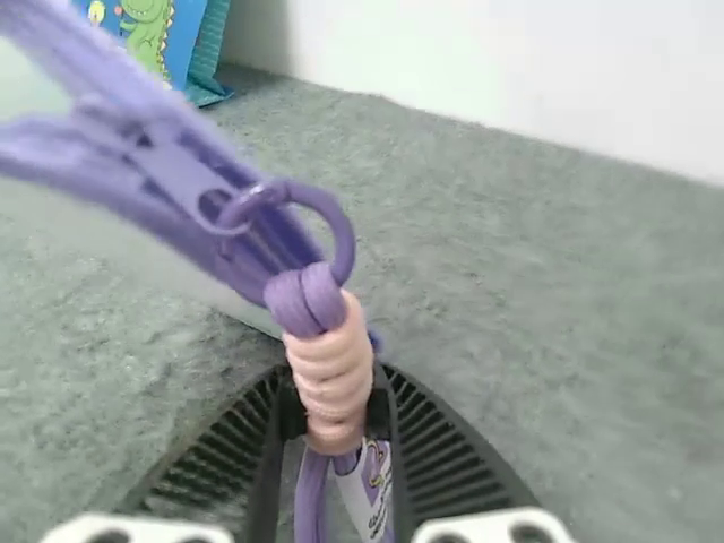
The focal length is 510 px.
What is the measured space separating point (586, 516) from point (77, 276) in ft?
0.99

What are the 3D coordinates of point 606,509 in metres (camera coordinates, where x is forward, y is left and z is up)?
(0.210, -0.096, -0.097)

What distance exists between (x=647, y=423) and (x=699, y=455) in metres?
0.02

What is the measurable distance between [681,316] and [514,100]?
0.24 meters

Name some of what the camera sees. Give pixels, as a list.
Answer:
- pink-wrapped zip cord (328, 351)

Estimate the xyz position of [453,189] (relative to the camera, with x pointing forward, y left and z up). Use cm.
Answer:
(39.2, -6.1, 6.4)

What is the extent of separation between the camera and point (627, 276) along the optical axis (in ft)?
1.04

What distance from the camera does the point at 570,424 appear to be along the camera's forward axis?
0.24 m

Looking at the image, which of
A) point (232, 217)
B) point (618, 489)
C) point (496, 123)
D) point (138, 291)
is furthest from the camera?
point (496, 123)

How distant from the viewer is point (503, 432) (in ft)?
0.77

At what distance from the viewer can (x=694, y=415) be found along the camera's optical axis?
24.3cm

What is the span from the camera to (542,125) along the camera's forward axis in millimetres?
445

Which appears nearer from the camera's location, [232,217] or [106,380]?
[232,217]

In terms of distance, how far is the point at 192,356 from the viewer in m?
0.27

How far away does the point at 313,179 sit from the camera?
1.314 feet

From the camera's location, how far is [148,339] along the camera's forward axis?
10.84 inches

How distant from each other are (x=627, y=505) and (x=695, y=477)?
0.04m

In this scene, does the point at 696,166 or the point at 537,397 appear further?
the point at 696,166
